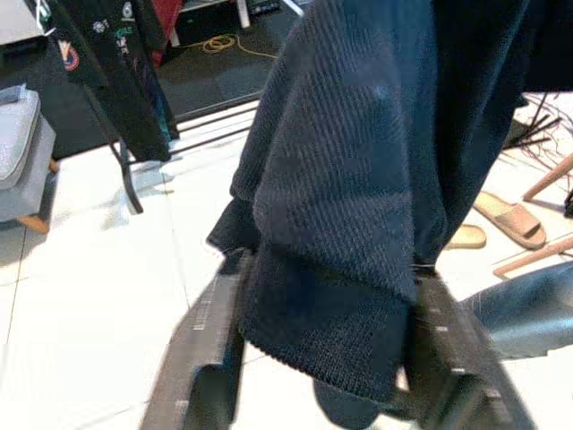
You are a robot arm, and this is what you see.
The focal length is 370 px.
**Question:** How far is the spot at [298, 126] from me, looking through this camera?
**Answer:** The camera is 70 millimetres from the spot at [298, 126].

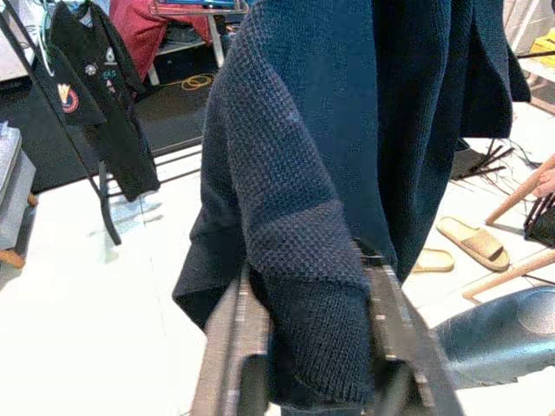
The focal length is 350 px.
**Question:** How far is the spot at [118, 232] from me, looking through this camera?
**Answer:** The camera is 1224 millimetres from the spot at [118, 232].

